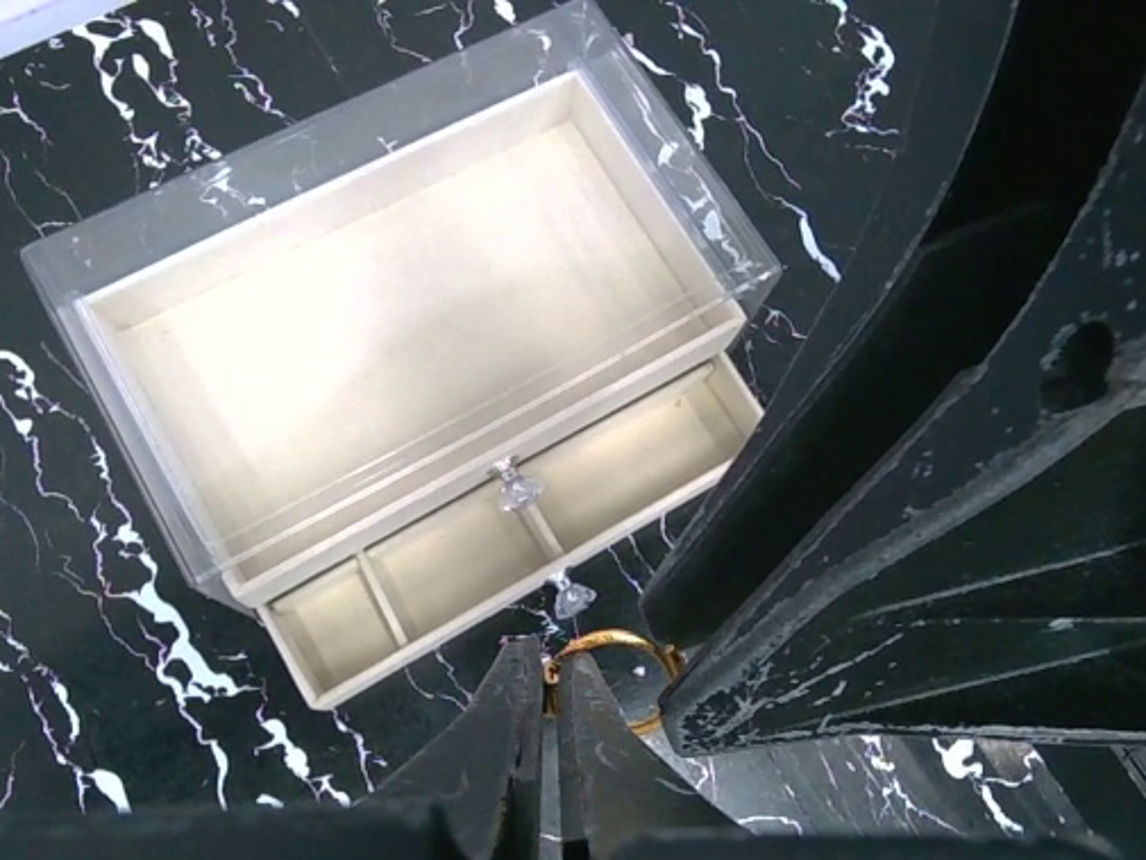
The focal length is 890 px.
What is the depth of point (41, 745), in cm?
36.5
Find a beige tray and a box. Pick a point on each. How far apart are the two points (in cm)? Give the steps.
Beige tray: pixel (416, 323), depth ≈ 36.6 cm
Box: pixel (470, 266), depth ≈ 37.3 cm
Gap across the image ≈ 3.4 cm
Depth gap = 37.3 - 36.6 = 0.7 cm
Total distance = √(gap across the image² + depth gap²) = √(3.4² + 0.7²) = 3.5 cm
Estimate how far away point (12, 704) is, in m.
0.367
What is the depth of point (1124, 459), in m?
0.102
